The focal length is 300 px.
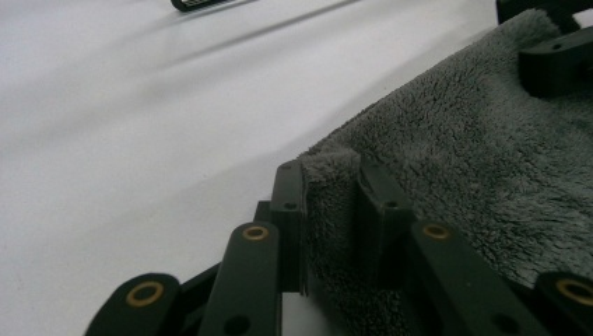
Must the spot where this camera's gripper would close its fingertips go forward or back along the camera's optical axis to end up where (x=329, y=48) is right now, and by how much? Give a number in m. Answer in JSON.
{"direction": "forward", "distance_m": 0.036}

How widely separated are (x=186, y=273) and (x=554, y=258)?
4.53 inches

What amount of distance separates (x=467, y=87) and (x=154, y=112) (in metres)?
0.119

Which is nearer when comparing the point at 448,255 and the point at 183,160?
the point at 448,255

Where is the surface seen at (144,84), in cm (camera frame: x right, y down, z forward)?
(-6.2, -3.4, 12.4)

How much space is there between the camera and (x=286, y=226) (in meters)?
0.070

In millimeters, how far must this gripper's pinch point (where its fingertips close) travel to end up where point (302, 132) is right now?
28

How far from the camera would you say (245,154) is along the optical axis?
0.120 m

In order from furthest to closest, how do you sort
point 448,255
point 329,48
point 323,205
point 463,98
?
point 329,48 → point 463,98 → point 323,205 → point 448,255

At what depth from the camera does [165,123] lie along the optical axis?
0.119m

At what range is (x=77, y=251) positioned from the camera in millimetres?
97

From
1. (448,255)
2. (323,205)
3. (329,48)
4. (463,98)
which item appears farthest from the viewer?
(329,48)

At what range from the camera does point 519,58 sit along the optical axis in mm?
117

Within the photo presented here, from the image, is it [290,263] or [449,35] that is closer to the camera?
[290,263]

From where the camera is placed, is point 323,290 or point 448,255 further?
point 323,290

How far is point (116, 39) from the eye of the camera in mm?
129

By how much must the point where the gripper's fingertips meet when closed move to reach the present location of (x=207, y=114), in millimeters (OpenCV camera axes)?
(-46, -29, 10)

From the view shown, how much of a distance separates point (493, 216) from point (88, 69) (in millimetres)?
159

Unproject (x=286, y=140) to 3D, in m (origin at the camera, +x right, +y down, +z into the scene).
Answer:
(-0.005, -0.011, 0.126)

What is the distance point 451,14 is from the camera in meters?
0.179

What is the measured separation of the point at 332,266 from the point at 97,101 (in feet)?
0.352

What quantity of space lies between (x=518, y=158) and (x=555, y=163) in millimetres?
13

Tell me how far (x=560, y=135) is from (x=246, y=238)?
0.389ft

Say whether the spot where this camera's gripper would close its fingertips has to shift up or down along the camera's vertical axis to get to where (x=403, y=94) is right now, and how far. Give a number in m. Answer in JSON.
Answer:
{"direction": "up", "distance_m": 0.032}

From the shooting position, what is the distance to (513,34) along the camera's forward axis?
0.117 meters

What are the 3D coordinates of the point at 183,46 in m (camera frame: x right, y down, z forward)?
(-0.050, -0.054, 0.134)

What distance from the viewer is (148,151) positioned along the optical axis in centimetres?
11.4
